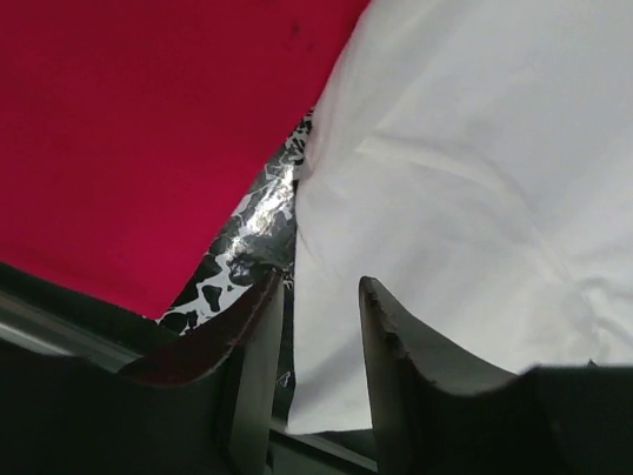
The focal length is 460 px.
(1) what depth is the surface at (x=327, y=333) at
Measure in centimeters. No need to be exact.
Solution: 26 centimeters
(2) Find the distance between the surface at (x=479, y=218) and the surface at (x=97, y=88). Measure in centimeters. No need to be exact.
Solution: 18 centimeters
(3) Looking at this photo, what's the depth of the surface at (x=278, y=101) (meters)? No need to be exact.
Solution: 0.18 meters
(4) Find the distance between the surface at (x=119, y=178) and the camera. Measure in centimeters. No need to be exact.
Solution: 18 centimeters
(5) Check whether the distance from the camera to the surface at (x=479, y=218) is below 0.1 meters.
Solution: No
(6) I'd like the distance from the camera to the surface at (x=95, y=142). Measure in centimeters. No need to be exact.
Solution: 18 centimeters
